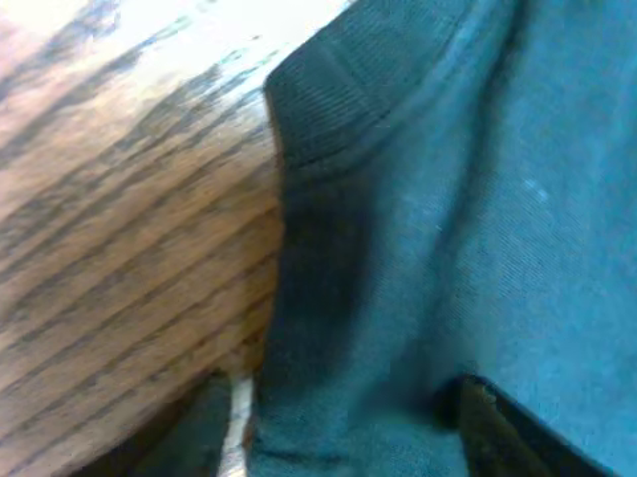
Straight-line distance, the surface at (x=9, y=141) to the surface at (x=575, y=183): 11.9 cm.
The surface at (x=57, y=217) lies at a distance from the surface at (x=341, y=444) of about 8.1 cm.
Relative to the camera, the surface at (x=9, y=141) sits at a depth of 8.6 cm.
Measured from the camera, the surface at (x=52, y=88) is 8.4 cm away.
